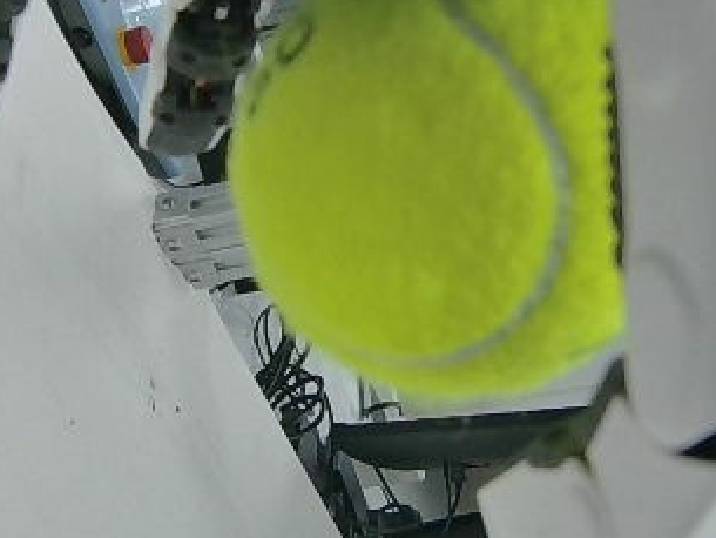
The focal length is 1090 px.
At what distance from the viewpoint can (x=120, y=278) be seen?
2.026 ft

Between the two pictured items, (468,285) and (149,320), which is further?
(149,320)

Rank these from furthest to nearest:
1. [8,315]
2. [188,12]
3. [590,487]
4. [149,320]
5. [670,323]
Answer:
[149,320] > [8,315] > [188,12] > [590,487] > [670,323]

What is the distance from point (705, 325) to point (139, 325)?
57.1 cm

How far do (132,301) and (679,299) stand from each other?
22.17 inches

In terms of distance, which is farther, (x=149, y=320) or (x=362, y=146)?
(x=149, y=320)

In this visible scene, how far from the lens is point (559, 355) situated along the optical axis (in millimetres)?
130

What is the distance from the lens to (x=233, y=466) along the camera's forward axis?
2.486 feet

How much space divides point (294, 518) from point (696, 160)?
2.722 ft

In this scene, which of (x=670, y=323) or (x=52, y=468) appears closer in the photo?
(x=670, y=323)

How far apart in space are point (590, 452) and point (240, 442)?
2.261 feet

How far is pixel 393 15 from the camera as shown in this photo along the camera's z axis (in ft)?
0.386

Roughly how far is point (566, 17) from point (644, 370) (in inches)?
1.69

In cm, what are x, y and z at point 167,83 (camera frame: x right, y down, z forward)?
(-3.9, -3.8, 21.7)

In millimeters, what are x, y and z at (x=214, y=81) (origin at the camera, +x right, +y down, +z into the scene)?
(-29, -38, 217)

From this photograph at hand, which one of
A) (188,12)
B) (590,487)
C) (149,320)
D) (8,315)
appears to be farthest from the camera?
(149,320)

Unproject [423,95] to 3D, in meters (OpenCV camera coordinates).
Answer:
(0.007, -0.019, 0.117)

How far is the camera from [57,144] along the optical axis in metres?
0.562

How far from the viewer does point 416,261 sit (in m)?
0.123

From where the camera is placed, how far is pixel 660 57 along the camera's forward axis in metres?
0.082

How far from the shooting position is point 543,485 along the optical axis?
11.9 centimetres

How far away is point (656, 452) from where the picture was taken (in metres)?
0.097
